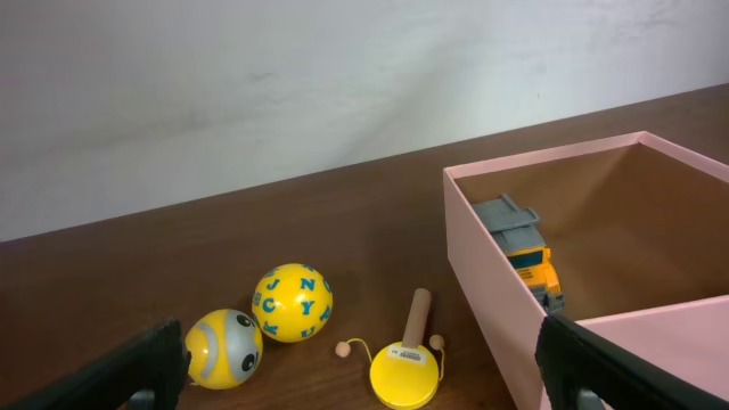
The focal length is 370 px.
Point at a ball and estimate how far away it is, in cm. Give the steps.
Pixel: (292, 296)
Edge pixels: (263, 331), (320, 274)
Span in pixels = sqrt((320 - 263)^2 + (331 - 274)^2) = 81 px
Physical span ≈ 6.2 cm
Distance = focal length * physical span / span in pixels = 370 * 6.2 / 81 = 28.3 cm
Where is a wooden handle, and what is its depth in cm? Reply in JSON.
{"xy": [422, 300], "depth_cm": 31.4}
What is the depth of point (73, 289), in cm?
43.4
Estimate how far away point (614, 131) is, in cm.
58.6
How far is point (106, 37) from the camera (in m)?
0.477
